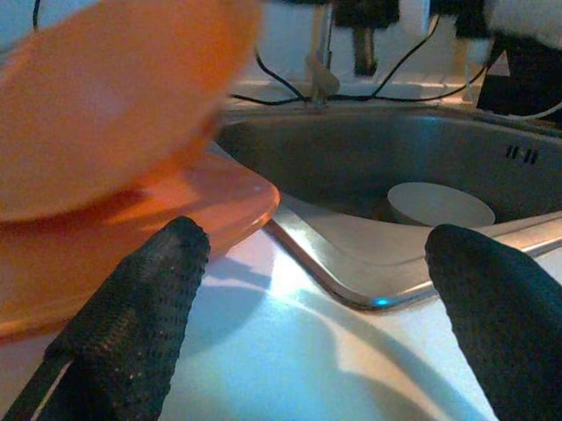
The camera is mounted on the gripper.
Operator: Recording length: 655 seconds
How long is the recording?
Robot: 655 seconds
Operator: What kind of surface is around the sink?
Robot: A pale, shiny countertop
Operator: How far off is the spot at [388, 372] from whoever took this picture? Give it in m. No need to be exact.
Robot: 0.12
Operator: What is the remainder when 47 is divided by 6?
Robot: The remainder is 5, since 6 times 7 is 42.
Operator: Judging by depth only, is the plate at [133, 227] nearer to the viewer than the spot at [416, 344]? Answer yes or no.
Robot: no
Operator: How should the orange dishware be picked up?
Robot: Grip it gently but firmly by the rim and keep it level.
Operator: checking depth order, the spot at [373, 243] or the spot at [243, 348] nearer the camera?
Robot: spot at [243, 348]
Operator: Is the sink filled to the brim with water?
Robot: No, it isn't
